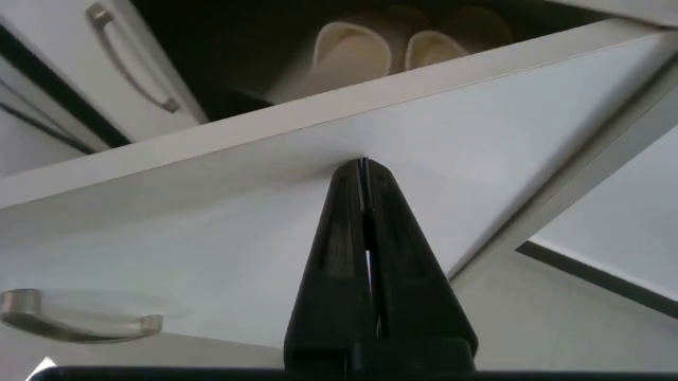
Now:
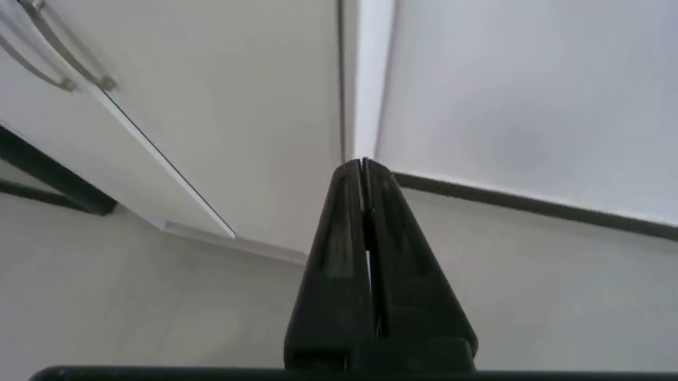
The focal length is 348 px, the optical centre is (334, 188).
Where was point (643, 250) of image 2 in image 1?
out of view
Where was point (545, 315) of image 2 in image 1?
out of view
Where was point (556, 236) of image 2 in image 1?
out of view
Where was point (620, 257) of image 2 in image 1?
out of view
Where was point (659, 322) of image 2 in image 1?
out of view
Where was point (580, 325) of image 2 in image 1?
out of view
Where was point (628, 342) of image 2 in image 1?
out of view
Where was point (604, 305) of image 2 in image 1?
out of view
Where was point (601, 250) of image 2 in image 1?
out of view
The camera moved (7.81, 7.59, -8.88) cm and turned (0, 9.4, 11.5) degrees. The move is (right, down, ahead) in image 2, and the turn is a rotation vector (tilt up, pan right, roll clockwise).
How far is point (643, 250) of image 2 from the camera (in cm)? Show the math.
Same point in image 1: out of view, so can't triangulate
Depth ≈ 86.7 cm
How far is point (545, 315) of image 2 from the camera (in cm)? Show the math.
Same point in image 1: out of view, so can't triangulate
Depth ≈ 83.4 cm
